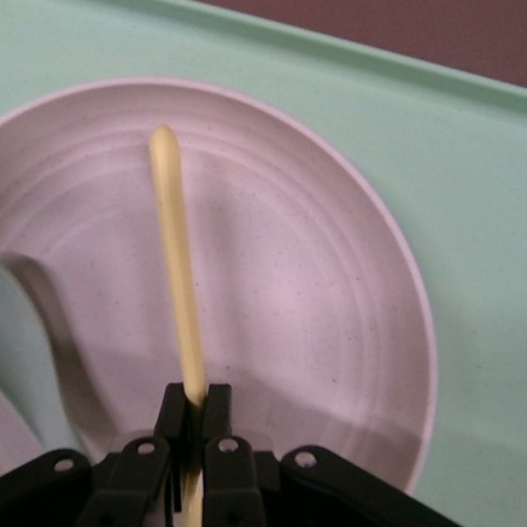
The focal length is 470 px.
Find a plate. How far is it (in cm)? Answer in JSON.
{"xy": [316, 325], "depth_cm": 17.7}
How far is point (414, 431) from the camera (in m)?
0.16
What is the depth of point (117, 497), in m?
0.09
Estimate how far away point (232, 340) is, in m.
0.18
